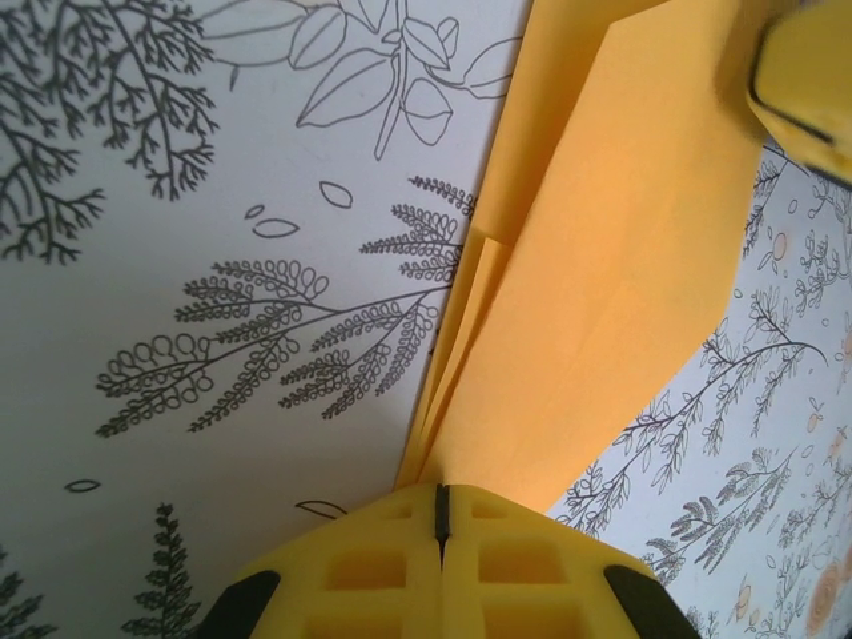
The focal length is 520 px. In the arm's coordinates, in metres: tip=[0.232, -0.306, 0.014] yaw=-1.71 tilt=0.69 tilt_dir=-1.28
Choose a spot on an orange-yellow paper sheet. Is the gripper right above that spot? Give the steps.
Orange-yellow paper sheet: at (643, 145)
Spot straight below the gripper: (433, 505)
Offset right in the picture ≈ 0.053 m
Offset up in the picture ≈ 0.067 m
Picture right, in the arm's axes = (cos(yaw), sin(yaw)) = (cos(-1.71), sin(-1.71)) = (-0.139, -0.990)
Picture up, in the arm's axes = (-sin(yaw), cos(yaw)) = (0.990, -0.139)
Move = offset right × picture right + offset up × picture up = 0.053 × (-0.139, -0.990) + 0.067 × (0.990, -0.139) = (0.059, -0.062) m
Goal = tip + move = (0.232, -0.306) + (0.059, -0.062) = (0.291, -0.368) m
Length of the move = √(0.059² + (-0.062)²) = 0.086 m
Lined up (within 0.02 m)? 0.086 ≥ 0.02, so no
